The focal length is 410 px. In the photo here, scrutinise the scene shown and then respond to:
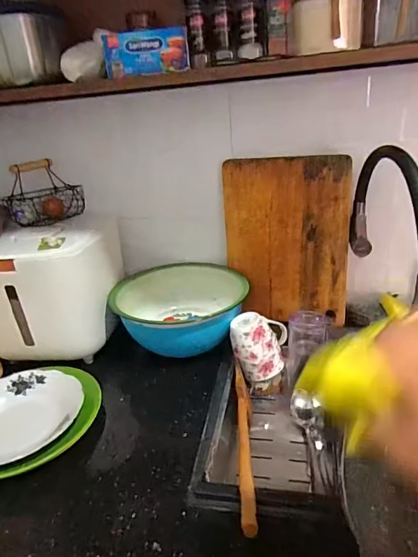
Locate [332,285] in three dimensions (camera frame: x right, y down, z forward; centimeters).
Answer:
(25.0, 1.5, 83.7)

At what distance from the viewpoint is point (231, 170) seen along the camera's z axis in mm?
831

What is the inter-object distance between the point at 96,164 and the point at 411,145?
64.0 cm

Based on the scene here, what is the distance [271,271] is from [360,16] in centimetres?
46.9

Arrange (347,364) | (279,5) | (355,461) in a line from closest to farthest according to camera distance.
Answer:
(347,364)
(355,461)
(279,5)

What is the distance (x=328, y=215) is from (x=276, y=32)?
327mm

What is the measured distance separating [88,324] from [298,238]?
1.467ft

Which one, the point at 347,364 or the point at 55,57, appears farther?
the point at 55,57

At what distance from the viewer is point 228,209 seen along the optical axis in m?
0.856

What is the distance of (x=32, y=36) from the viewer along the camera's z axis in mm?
708

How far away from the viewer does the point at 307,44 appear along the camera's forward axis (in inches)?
24.78

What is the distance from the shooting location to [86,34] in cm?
71.4

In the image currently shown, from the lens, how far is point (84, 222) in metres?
0.887

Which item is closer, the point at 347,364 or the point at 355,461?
the point at 347,364

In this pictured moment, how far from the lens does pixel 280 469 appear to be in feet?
2.033

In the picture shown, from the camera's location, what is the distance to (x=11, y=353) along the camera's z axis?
0.802 m

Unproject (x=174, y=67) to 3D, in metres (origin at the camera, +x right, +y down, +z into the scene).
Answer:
(-0.055, -0.341, 0.667)

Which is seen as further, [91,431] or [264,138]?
[264,138]

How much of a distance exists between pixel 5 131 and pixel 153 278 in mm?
570

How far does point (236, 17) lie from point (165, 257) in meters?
0.492

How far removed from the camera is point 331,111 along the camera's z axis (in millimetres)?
794

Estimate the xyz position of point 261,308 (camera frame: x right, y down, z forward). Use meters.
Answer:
(0.116, 0.066, 0.916)

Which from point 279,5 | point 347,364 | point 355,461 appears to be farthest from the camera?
point 279,5
